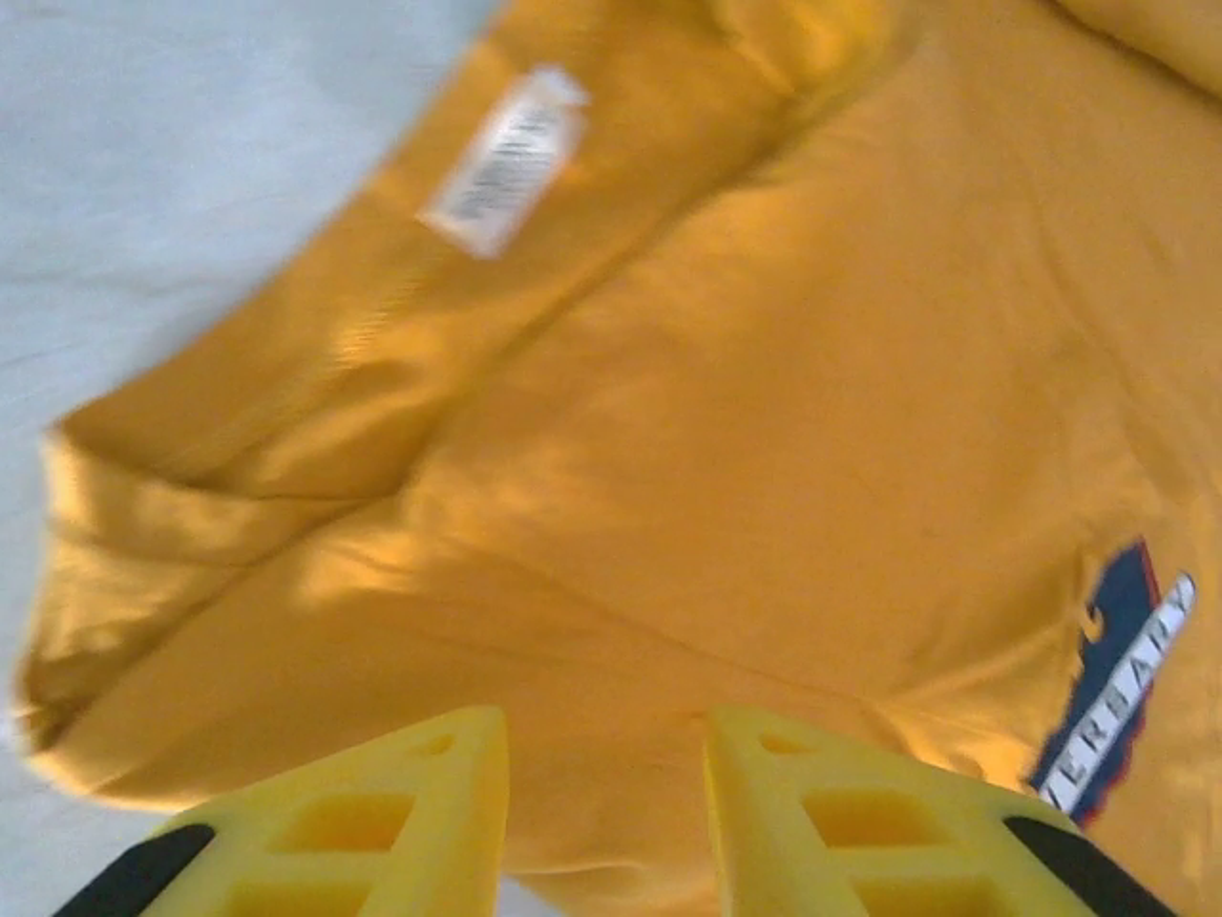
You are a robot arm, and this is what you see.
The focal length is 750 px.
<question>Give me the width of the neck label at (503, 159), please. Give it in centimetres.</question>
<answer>1.9 cm</answer>
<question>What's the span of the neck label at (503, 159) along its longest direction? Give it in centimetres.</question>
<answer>4.8 cm</answer>
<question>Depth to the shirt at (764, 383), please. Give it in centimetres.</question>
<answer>19.7 cm</answer>
